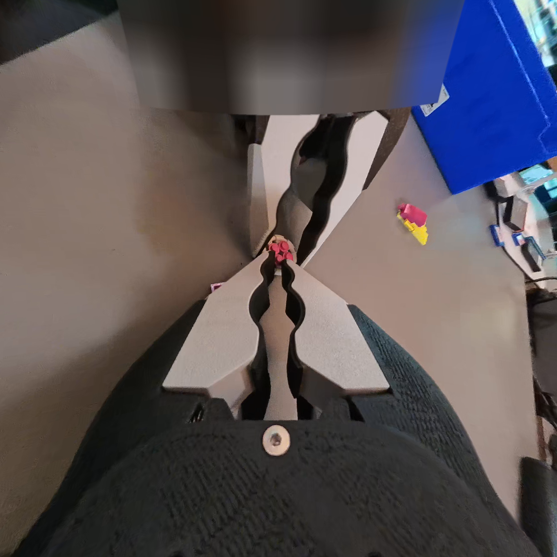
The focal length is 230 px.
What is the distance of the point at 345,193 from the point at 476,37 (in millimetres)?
286

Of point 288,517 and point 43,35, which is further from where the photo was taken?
point 43,35

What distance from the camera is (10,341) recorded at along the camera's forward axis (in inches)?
3.67

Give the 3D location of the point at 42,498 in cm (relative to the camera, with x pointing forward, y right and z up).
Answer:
(8.8, -8.9, -8.3)

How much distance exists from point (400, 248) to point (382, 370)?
20.6 centimetres

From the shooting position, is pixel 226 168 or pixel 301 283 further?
pixel 226 168

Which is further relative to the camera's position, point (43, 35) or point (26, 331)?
point (43, 35)

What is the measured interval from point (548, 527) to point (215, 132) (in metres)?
0.453

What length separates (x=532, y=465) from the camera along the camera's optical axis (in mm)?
253

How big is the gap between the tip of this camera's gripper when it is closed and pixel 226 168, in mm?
73

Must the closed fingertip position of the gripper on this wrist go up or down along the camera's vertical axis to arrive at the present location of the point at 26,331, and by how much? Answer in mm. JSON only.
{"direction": "down", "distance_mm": 35}

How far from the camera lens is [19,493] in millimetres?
86

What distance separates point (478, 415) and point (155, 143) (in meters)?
0.374

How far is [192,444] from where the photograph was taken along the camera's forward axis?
50 millimetres

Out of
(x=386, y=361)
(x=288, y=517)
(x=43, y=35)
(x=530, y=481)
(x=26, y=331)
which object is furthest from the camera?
(x=530, y=481)

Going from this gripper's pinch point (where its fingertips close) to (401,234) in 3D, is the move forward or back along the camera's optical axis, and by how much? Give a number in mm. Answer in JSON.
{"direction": "forward", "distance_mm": 96}

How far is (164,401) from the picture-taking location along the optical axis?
62mm

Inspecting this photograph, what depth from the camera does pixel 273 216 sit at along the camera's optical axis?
13.3cm

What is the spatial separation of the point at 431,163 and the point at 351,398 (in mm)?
378

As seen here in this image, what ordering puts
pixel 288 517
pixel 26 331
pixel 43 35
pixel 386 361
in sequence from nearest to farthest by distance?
pixel 288 517
pixel 386 361
pixel 26 331
pixel 43 35

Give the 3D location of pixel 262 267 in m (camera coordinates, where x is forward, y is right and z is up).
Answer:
(0.122, -0.008, 0.006)

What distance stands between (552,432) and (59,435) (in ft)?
1.740

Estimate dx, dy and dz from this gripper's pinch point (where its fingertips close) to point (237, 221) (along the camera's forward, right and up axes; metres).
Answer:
(0.003, -0.027, 0.025)

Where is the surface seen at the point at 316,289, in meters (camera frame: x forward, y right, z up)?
(0.102, 0.016, -0.005)

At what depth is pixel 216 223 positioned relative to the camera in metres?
0.149

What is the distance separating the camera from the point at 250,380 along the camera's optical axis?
7.1cm

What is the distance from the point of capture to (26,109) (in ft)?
0.371
